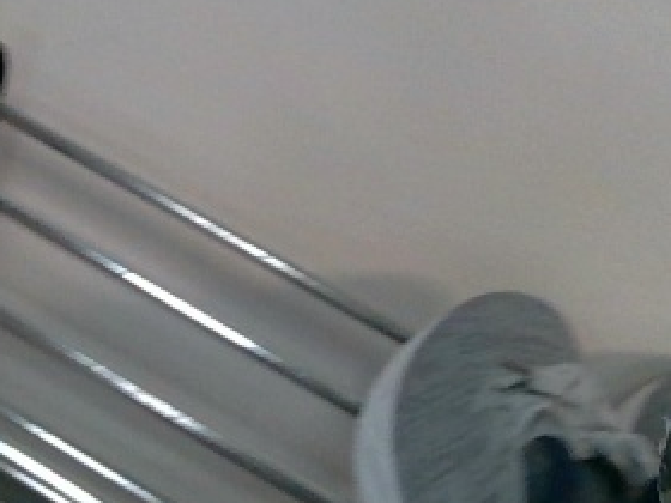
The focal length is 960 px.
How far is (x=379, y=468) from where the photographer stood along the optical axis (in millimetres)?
384

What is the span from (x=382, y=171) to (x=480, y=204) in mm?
48

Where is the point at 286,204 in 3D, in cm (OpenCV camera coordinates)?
(-2.6, -2.4, 49.0)

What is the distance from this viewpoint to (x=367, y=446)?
0.399 metres

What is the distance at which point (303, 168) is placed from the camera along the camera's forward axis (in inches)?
18.78

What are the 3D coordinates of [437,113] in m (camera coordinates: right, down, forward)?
(0.045, -0.063, 0.446)

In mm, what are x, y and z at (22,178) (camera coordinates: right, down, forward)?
(-177, -42, 524)

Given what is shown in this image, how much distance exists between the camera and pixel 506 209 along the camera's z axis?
467mm

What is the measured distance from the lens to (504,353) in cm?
40.4

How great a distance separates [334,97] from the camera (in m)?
0.453

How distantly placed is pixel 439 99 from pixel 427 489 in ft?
0.585

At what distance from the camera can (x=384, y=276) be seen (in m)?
0.501

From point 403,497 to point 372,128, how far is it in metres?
0.177

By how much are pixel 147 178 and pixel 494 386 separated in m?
0.221

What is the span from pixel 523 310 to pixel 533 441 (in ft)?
0.387

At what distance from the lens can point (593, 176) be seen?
0.448m

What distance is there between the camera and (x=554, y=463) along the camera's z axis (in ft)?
1.044

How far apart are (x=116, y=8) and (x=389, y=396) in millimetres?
223
